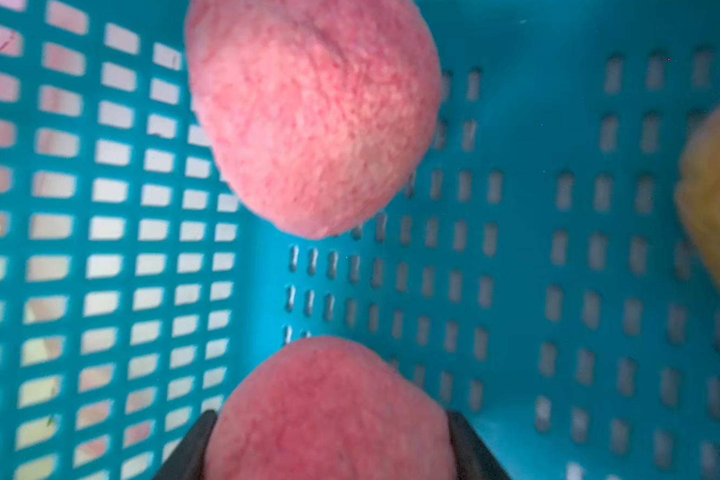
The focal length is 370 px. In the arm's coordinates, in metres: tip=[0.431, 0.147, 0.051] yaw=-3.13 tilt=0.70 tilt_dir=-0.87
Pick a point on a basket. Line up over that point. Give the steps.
Basket: at (594, 295)
Where the gripper would land: (331, 432)
Gap right in the picture ~ 0.061 m
Gap up in the picture ~ 0.033 m
Picture right, in the arm's axes = (cos(yaw), sin(yaw)) = (cos(-3.13), sin(-3.13)) = (-1.000, -0.012)
Picture up, in the arm's axes = (-sin(yaw), cos(yaw)) = (0.012, -1.000)
Move = gap right * picture right + gap up * picture up = 0.061 * (-1.000, -0.012) + 0.033 * (0.012, -1.000) = (-0.061, -0.034) m
New position = tip + move = (0.431, 0.147) + (-0.061, -0.034) = (0.370, 0.113) m
Distance to move = sqrt((-0.061)**2 + (-0.034)**2) = 0.070 m
Lined up before moving (within 0.02 m)? 0.070 >= 0.02, so no
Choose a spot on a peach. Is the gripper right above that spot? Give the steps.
Peach: at (329, 464)
Where the gripper would land: (331, 432)
Gap right in the picture ~ 0.012 m
Gap up in the picture ~ 0.007 m (as if seen from straight overhead; perspective puts the point's pixel below the landing spot)
Picture right, in the arm's axes = (cos(yaw), sin(yaw)) = (cos(-3.13), sin(-3.13)) = (-1.000, -0.012)
Picture up, in the arm's axes = (-sin(yaw), cos(yaw)) = (0.012, -1.000)
Move = gap right * picture right + gap up * picture up = 0.012 * (-1.000, -0.012) + 0.007 * (0.012, -1.000) = (-0.012, -0.007) m
New position = tip + move = (0.431, 0.147) + (-0.012, -0.007) = (0.419, 0.140) m
Distance to move = sqrt((-0.012)**2 + (-0.007)**2) = 0.014 m
Lined up (within 0.02 m)? 0.014 < 0.02, so yes
